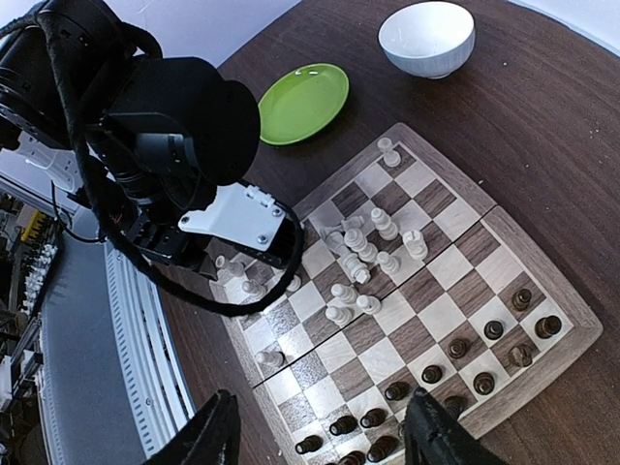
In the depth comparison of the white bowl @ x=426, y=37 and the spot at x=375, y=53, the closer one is the white bowl @ x=426, y=37.
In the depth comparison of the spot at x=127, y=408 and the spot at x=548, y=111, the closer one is the spot at x=548, y=111.
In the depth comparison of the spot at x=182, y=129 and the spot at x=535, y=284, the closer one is the spot at x=182, y=129.
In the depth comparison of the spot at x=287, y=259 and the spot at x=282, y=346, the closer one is the spot at x=287, y=259.
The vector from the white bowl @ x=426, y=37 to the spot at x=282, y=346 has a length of forty-one centimetres.
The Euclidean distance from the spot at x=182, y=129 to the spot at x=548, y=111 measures thirty-six centimetres.
